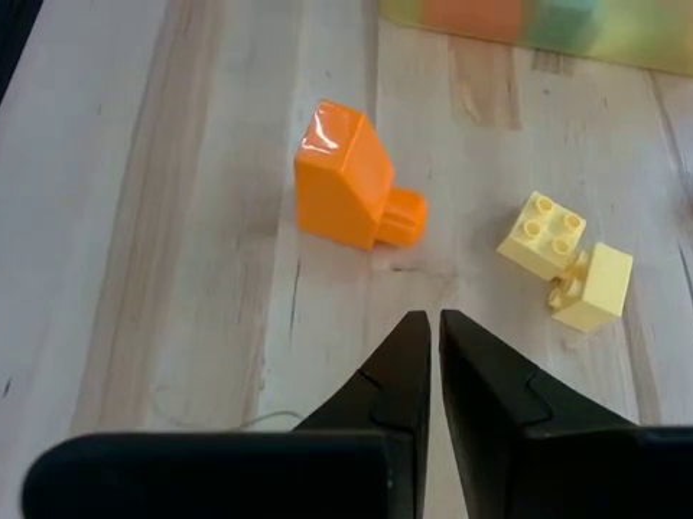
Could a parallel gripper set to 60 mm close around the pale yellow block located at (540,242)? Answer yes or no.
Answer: yes
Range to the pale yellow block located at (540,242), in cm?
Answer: ~22.8 cm
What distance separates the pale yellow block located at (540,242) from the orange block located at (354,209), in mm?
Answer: ~93 mm
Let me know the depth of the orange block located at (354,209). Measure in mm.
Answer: ~200 mm
